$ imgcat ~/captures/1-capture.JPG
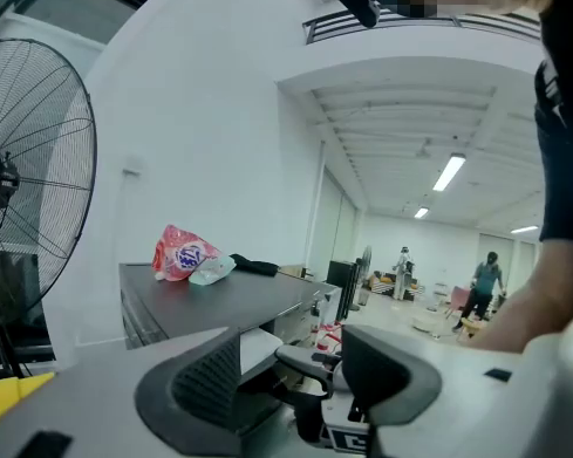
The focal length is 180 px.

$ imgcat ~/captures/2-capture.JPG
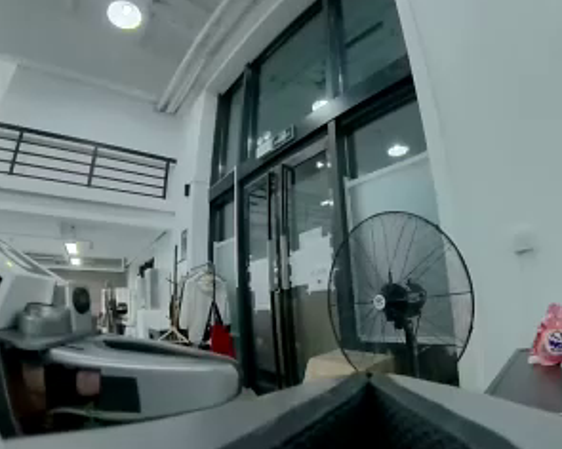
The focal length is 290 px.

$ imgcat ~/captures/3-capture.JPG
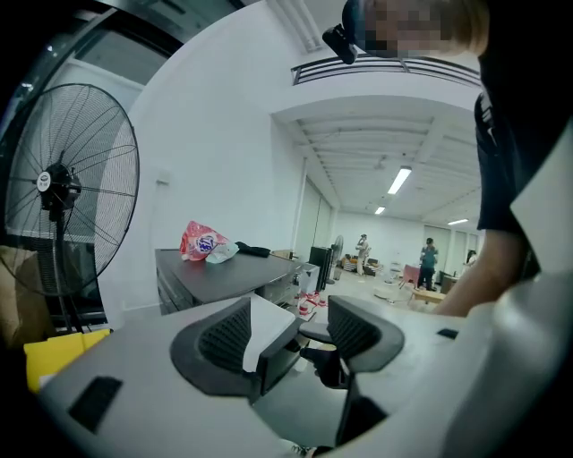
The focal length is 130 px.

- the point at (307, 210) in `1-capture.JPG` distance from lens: 2.31 m
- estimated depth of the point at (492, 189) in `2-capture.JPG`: 1.07 m
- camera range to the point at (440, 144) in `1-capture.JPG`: 1.90 m
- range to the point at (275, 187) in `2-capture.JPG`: 3.04 m
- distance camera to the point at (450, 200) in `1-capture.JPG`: 3.26 m
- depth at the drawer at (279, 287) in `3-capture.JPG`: 0.51 m
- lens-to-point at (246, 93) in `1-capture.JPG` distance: 1.16 m
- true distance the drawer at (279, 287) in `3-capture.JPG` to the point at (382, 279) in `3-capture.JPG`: 5.30 m
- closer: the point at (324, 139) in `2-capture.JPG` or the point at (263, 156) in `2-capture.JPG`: the point at (324, 139) in `2-capture.JPG`
